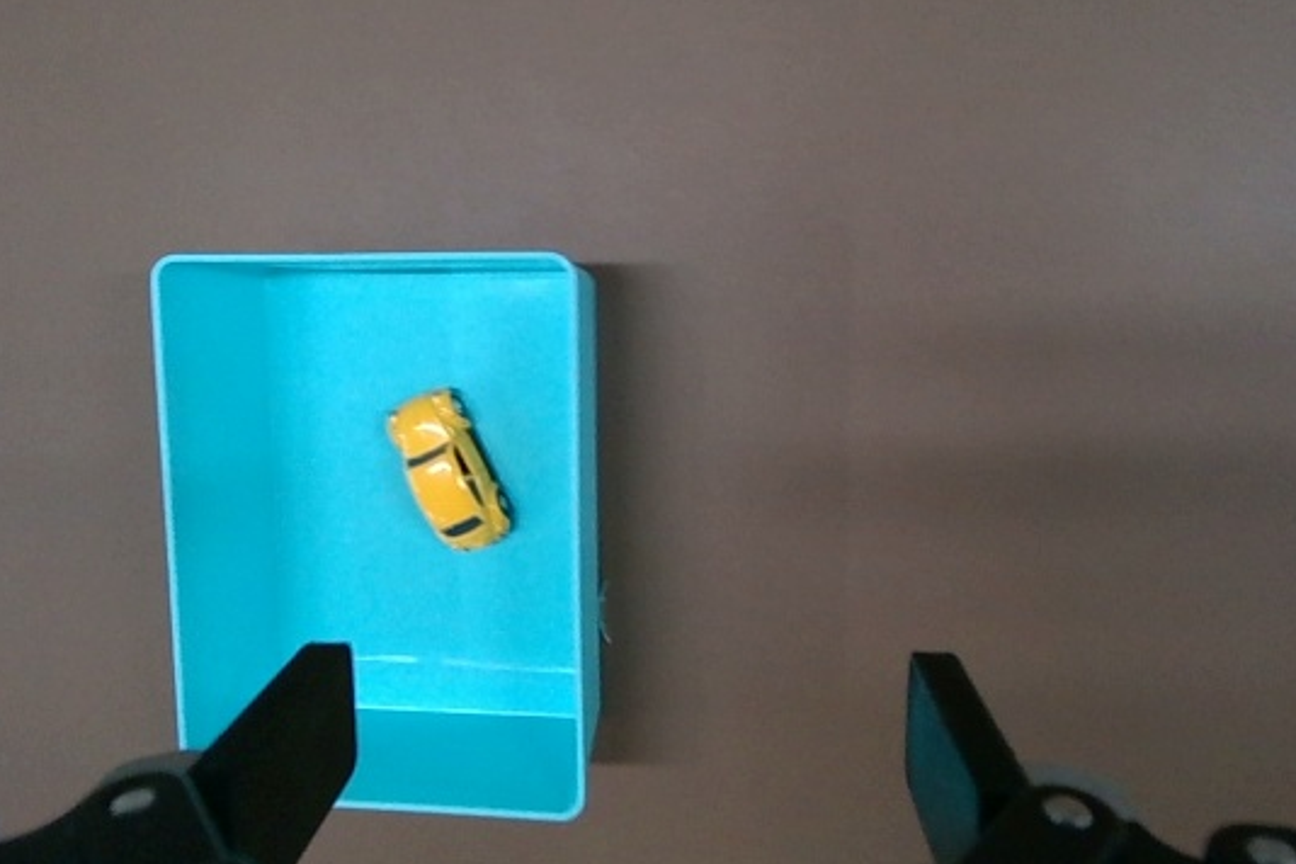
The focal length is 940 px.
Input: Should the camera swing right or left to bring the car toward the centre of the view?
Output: left
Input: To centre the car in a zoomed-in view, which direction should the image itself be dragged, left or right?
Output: right
